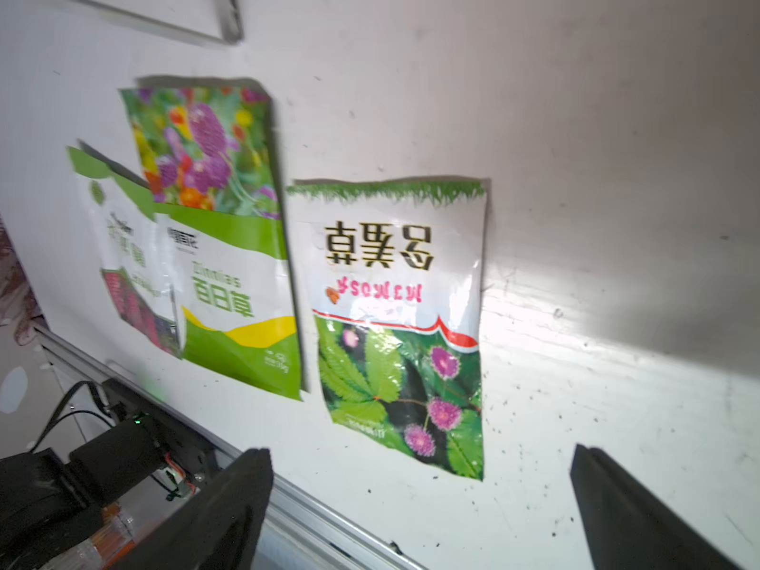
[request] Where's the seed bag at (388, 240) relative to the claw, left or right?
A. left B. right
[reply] A.
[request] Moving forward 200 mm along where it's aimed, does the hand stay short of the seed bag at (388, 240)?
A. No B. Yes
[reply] A.
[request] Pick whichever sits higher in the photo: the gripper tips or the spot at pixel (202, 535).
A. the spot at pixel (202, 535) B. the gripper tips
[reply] B.
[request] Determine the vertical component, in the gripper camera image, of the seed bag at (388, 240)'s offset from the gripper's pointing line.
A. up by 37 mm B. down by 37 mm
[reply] A.
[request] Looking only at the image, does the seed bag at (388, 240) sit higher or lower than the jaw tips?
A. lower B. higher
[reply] B.
